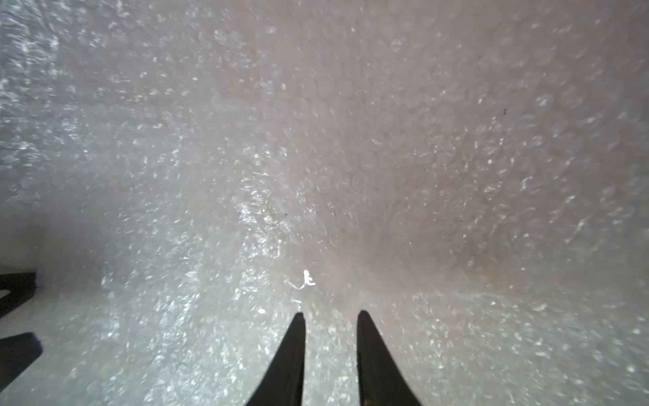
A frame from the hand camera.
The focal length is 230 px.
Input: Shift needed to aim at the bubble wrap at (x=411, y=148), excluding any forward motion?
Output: 52 mm right, 52 mm up.
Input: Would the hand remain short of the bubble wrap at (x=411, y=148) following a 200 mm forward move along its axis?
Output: No.
